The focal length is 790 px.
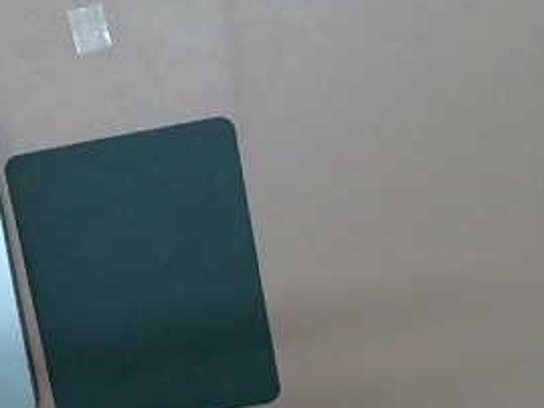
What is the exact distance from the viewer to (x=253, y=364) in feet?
1.835

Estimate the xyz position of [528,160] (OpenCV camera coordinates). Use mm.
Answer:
(174, -29, 566)

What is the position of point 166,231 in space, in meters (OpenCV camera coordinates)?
(-0.074, 0.019, 0.545)

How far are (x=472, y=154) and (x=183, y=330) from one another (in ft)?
0.770

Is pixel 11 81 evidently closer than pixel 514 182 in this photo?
Yes

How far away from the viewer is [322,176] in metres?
0.554

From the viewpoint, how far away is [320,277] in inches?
22.04

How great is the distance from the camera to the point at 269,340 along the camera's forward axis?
55.9 cm

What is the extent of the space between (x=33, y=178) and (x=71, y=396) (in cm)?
16.0

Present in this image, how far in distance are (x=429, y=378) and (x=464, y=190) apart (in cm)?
13.6

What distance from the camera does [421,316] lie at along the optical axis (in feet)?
1.867

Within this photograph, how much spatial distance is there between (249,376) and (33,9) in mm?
297

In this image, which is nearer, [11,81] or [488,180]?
[11,81]

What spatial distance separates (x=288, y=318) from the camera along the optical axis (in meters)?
0.560

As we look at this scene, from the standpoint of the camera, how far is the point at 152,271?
547mm

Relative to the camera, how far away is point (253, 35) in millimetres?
541

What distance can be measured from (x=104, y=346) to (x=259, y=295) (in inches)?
4.61

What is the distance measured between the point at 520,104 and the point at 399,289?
0.494ft

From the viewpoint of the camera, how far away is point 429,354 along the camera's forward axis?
0.572 m

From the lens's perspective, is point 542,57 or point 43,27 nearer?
point 43,27

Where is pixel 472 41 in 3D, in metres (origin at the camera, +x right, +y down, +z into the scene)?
(0.132, -0.108, 0.555)
